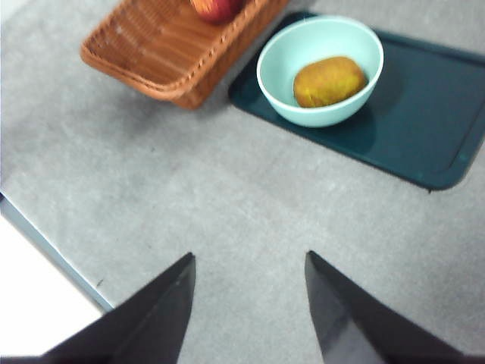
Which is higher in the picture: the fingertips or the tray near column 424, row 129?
The tray near column 424, row 129
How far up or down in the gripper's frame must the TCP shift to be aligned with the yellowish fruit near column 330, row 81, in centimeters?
Up: 4 cm
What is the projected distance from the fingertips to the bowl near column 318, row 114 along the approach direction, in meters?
0.22 m
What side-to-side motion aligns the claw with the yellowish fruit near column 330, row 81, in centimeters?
Right: 8 cm
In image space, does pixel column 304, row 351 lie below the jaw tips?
Yes
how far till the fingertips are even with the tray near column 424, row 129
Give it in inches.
9 in
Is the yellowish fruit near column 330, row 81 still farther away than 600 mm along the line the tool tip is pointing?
No
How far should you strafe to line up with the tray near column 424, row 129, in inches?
Right: 7 in
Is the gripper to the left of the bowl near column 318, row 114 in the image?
Yes
